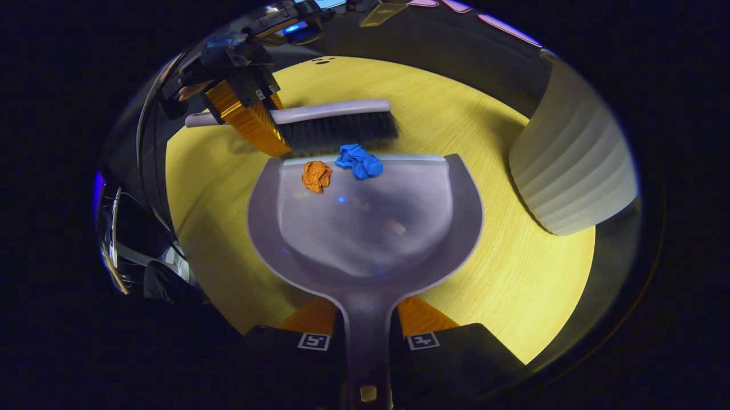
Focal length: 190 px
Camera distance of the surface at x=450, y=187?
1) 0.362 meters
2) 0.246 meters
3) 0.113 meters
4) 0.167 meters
4)

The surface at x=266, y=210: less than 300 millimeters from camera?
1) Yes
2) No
1)

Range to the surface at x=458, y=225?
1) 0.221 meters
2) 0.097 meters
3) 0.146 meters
3)

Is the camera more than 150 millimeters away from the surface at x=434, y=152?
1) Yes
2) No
1)

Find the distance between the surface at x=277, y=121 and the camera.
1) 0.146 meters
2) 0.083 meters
1)

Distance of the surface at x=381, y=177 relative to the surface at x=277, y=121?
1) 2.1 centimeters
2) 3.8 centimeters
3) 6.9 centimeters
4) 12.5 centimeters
4)

